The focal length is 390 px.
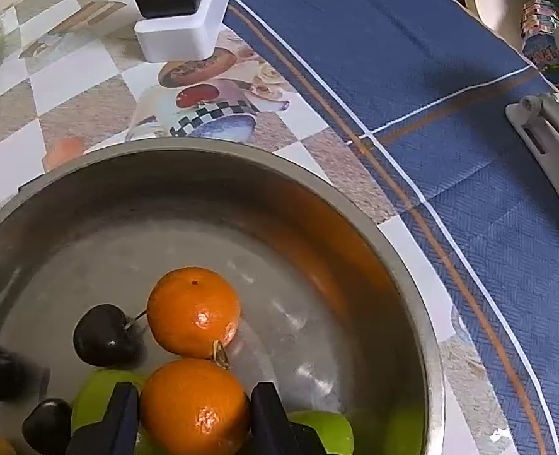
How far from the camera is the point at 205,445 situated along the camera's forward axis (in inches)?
3.82

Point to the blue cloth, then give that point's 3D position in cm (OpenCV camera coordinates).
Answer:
[412,81], at (9.1, -9.7, 23.4)

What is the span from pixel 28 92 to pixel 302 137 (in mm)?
215

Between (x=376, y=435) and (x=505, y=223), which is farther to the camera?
(x=505, y=223)

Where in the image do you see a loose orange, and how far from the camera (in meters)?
(192, 312), 0.137 meters

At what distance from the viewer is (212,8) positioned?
23.9 cm

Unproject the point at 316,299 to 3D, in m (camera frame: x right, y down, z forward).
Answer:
(0.017, 0.031, 0.166)

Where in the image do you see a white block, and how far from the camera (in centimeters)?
[183, 38], 23.1 centimeters

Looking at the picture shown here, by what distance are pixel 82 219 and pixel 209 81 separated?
120mm

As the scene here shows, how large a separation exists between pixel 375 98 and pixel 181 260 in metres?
0.151

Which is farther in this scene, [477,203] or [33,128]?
[33,128]

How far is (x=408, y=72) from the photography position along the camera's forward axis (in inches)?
9.38

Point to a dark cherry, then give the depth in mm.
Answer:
(101,334), 145 mm

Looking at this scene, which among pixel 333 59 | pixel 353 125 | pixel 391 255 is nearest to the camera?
pixel 391 255

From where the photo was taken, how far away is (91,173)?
0.168 meters

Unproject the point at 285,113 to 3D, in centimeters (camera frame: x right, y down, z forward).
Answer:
(0.6, -6.6, 21.9)

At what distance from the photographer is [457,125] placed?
0.219m

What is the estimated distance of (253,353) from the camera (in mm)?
159

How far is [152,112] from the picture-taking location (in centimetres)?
22.3

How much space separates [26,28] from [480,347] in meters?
0.450

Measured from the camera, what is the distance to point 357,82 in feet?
0.760
